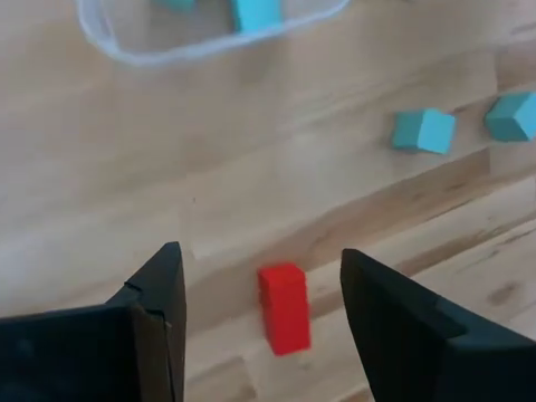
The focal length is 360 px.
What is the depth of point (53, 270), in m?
0.243
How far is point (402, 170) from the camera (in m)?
0.306
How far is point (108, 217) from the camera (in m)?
0.247
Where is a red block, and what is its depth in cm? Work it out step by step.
Pixel: (284, 309)
Endpoints: (280, 263), (291, 352)
Size in pixels = sqrt((291 - 280)^2 + (352 - 263)^2) = 90 px
Actual size: about 6.8 cm
Depth = focal length * actual size / size in pixels = 360 * 6.8 / 90 = 27.2 cm
